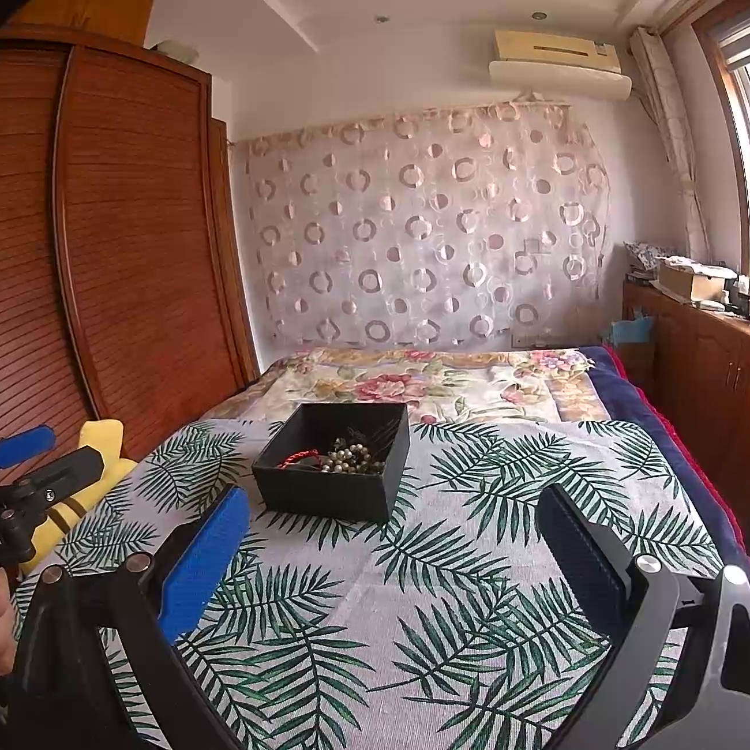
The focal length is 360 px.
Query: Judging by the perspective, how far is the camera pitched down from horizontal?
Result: 22 deg
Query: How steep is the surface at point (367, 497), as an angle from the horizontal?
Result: 89 deg
